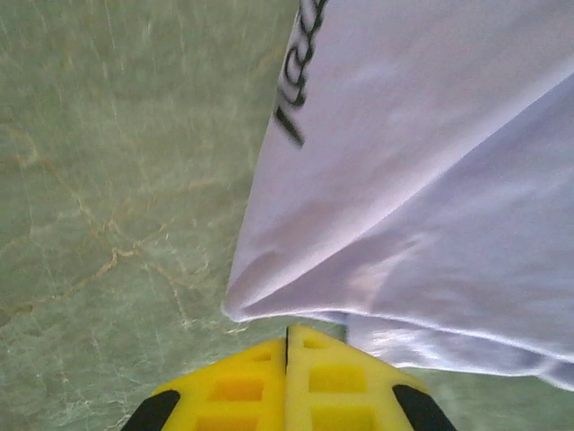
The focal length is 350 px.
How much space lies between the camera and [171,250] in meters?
0.19

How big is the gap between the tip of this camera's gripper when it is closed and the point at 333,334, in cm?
10.6

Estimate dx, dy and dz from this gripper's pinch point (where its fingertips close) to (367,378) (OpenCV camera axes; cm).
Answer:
(1.5, -0.4, -2.6)

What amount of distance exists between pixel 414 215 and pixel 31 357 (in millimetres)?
216

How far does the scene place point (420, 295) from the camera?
17.3cm

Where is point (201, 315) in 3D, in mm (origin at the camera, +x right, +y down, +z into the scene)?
(-44, 54, 190)

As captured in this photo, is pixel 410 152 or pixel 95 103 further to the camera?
pixel 95 103

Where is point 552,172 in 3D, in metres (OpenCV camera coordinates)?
(0.126, -0.020, 0.164)

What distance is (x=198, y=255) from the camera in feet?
0.62

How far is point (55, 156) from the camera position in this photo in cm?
18.5

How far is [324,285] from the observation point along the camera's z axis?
17.2 centimetres

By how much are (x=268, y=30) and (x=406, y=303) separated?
15.6cm

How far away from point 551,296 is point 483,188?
2.41 inches

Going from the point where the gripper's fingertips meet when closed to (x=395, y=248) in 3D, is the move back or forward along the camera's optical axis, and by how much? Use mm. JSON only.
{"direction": "forward", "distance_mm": 79}

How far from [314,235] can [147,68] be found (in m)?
0.12

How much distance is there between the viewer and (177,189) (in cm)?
18.7

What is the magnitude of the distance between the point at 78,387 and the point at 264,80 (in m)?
0.19

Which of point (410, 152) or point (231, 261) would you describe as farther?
point (231, 261)

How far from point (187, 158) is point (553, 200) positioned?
0.18 metres

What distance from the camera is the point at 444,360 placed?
18.2cm

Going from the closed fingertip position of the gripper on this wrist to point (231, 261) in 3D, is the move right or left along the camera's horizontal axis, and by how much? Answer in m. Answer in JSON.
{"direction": "left", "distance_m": 0.028}

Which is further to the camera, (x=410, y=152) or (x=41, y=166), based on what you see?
(x=41, y=166)

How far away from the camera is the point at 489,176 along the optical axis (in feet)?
0.55

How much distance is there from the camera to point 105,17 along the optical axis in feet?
0.60

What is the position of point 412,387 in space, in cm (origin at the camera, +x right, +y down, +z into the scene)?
(2.3, 3.0, 6.2)
